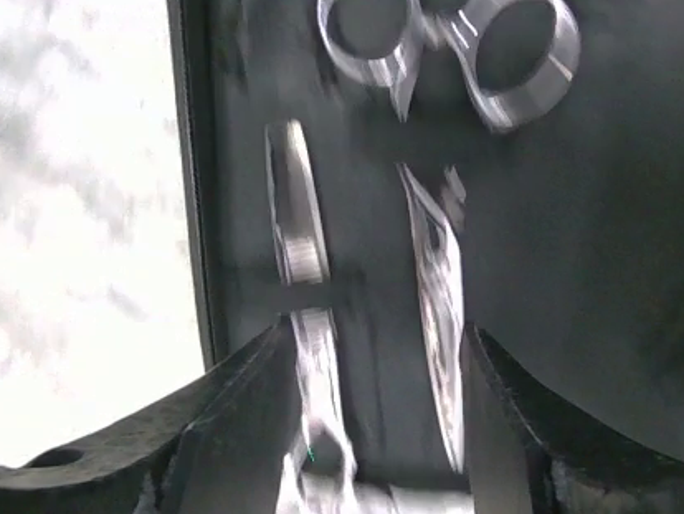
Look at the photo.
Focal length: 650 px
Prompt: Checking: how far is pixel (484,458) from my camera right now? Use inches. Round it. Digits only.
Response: 4

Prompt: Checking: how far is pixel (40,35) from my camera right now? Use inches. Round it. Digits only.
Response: 7

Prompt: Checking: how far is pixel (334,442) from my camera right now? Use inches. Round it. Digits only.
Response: 9

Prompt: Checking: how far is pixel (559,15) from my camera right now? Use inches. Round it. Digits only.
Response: 6

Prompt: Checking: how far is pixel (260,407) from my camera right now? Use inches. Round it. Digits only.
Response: 5

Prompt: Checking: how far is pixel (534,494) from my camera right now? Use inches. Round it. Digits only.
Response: 3

